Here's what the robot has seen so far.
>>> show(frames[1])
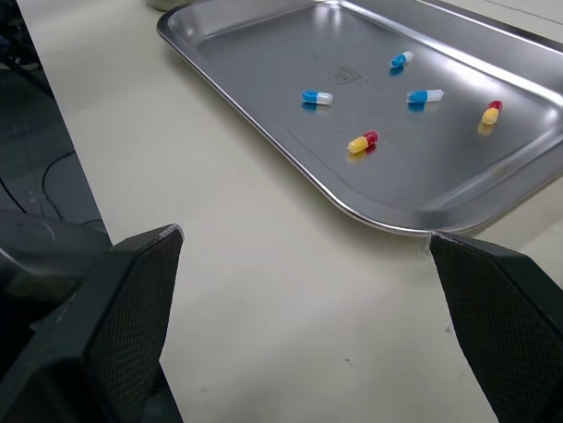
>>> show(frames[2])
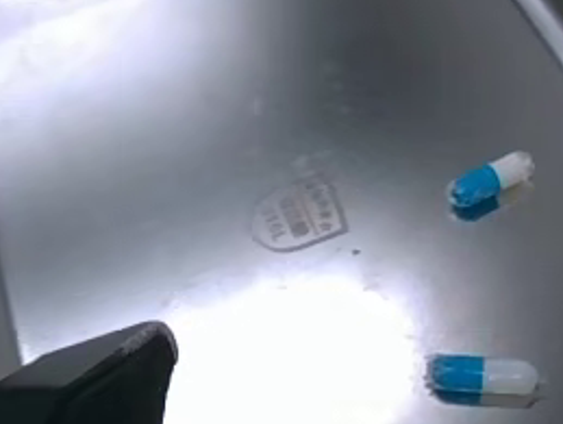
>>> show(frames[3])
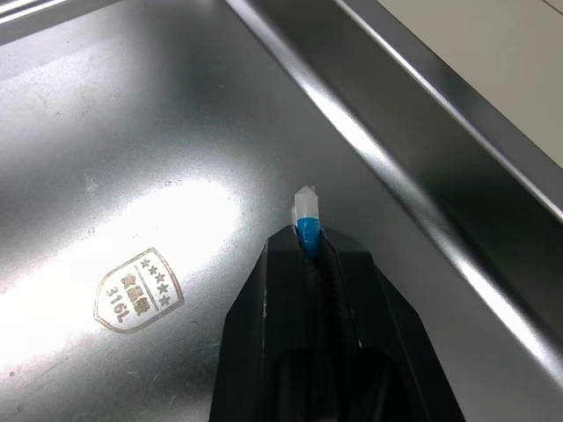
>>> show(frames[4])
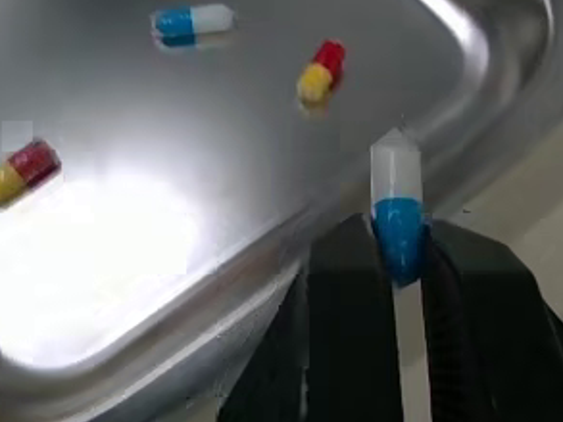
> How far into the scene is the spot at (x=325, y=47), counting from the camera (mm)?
216 mm.
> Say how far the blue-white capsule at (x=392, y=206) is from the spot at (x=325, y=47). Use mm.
123 mm.
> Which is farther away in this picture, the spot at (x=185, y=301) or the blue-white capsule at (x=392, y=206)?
The spot at (x=185, y=301).
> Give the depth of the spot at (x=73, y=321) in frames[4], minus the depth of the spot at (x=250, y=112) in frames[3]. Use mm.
65 mm.
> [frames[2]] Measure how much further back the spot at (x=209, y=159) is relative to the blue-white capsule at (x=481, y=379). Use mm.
52 mm.
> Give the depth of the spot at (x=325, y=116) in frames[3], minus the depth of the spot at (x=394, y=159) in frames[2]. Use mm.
-96 mm.
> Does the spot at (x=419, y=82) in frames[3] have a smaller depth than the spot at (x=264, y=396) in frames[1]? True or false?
True.
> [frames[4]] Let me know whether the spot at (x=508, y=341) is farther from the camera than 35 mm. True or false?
True.
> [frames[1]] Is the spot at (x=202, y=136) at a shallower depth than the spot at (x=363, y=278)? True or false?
False.
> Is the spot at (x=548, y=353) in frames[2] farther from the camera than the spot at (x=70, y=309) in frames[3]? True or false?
True.
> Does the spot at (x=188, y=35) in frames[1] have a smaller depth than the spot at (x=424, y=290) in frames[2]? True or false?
False.
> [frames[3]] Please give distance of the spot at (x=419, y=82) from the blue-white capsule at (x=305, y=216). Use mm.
55 mm.
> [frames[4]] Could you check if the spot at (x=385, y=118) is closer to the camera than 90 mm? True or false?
False.
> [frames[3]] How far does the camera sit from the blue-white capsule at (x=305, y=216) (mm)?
103 mm.
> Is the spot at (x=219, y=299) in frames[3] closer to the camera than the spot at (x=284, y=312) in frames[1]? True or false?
True.
